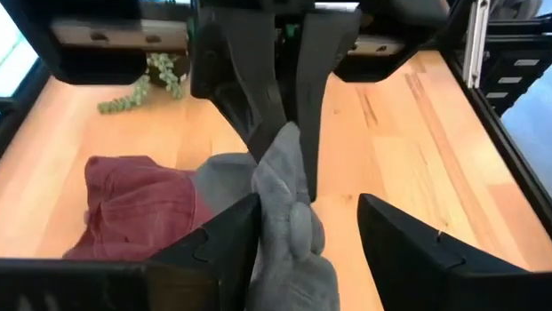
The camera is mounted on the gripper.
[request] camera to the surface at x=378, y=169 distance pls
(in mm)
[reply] Depth: 395 millimetres.
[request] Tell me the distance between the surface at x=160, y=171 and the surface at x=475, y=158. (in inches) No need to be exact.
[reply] I'd say 17 inches.
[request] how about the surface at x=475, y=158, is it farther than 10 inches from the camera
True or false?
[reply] True
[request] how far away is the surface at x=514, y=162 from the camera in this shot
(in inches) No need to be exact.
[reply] I'd say 16 inches.
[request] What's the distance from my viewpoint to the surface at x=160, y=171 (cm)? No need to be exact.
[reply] Roughly 33 centimetres from the viewpoint.
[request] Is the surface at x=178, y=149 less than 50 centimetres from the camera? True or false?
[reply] True
